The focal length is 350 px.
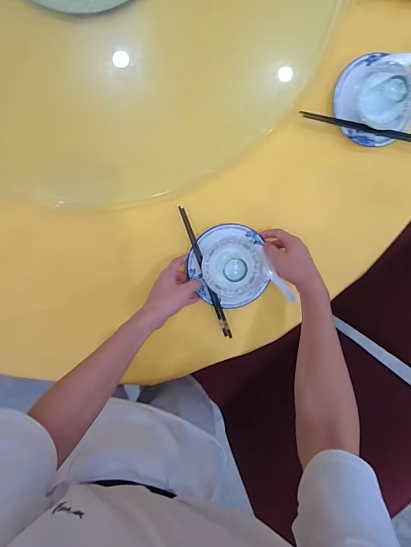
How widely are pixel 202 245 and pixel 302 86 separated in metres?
0.348

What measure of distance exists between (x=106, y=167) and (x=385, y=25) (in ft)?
1.950

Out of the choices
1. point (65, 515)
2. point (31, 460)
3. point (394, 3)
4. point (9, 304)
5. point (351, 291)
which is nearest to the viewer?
point (65, 515)

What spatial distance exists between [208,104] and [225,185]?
0.154m

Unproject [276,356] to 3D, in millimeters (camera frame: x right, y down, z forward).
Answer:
(173, 202, 848)

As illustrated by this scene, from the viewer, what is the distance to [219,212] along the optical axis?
71.8 centimetres

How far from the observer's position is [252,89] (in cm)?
65.5

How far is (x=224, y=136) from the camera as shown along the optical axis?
677 mm

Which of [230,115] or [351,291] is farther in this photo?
[351,291]

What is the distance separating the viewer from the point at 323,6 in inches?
25.49

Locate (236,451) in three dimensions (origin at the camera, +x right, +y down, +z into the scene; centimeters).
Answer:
(7.9, 45.2, 88.5)

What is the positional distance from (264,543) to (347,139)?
0.639 metres

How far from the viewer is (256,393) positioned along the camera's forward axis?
2.878ft

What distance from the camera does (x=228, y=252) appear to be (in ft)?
2.156

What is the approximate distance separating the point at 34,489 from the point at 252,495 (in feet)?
1.918

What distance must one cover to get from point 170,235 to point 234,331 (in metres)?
0.242

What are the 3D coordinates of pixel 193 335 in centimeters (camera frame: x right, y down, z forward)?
(-2.4, 12.9, 72.5)

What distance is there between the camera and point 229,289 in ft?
2.189

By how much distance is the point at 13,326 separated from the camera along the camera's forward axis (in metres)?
0.839

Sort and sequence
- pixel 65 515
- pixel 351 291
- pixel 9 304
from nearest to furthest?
1. pixel 65 515
2. pixel 9 304
3. pixel 351 291

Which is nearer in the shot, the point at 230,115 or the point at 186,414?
the point at 230,115

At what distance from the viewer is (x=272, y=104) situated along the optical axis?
653 millimetres
